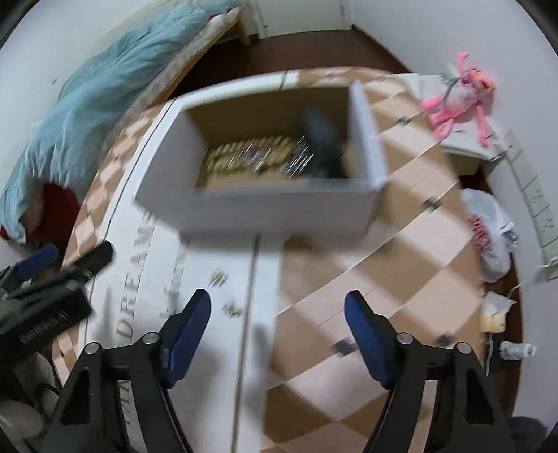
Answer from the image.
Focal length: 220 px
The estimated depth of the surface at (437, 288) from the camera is 141 mm.
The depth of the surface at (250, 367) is 146 mm.
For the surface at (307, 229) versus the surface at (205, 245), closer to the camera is the surface at (307, 229).
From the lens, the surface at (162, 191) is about 183 mm away.
